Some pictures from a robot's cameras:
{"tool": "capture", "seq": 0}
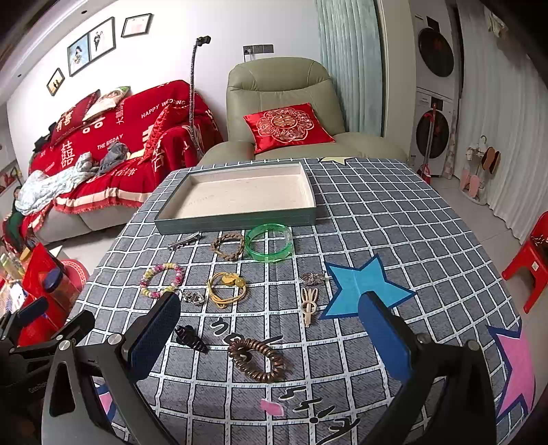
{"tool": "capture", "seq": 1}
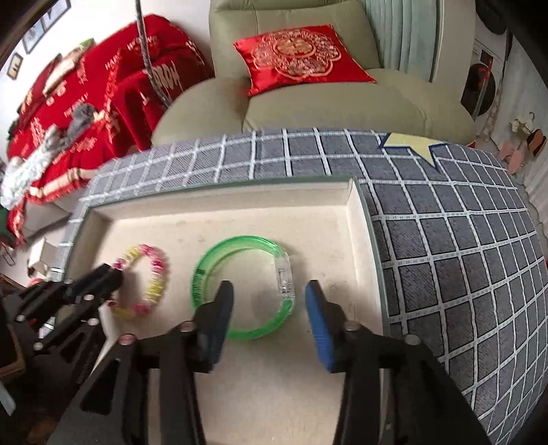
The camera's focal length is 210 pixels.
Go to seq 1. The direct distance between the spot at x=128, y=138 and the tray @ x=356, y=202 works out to 80 centimetres.
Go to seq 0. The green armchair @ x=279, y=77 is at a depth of 112 centimetres.
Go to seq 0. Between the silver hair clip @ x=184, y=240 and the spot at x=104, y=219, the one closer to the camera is the silver hair clip @ x=184, y=240.
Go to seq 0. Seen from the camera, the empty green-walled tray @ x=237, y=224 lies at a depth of 35 centimetres.
